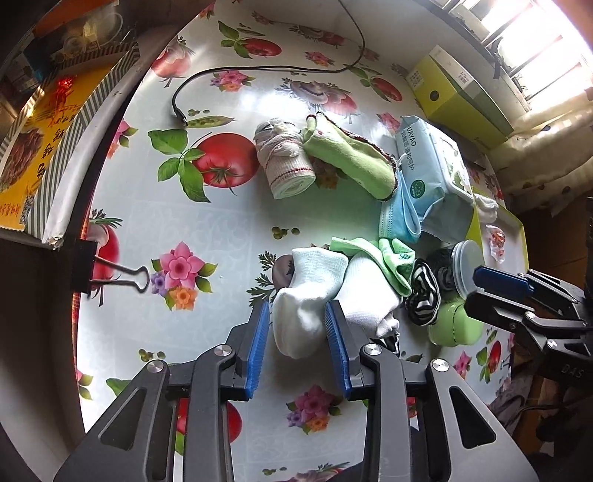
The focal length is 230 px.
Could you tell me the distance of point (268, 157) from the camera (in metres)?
0.19

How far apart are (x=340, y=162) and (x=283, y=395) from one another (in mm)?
222

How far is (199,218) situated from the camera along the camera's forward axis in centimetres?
19.1

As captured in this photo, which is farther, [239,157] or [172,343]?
[239,157]

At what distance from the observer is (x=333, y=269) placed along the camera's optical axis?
0.539 feet

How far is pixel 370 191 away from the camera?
22.8 cm

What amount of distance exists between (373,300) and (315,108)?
0.818 ft

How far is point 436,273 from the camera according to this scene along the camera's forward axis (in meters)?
0.23

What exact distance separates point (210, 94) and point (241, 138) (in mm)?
86

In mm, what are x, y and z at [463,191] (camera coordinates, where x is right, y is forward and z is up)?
(203, 214, 69)

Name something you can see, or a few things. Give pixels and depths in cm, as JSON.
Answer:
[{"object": "flowered tablecloth", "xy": [155, 222], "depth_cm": 17.8}, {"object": "rolled bandage", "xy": [283, 163], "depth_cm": 18.5}]

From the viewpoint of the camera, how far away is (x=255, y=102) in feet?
0.77

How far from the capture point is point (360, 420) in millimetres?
190

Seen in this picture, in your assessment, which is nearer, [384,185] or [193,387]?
[193,387]

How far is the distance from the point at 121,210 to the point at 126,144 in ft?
0.25

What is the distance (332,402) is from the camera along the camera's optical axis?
188 mm

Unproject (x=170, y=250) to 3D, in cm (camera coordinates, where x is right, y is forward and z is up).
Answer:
(-10.9, 17.8, -0.1)

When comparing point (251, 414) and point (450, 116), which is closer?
point (251, 414)
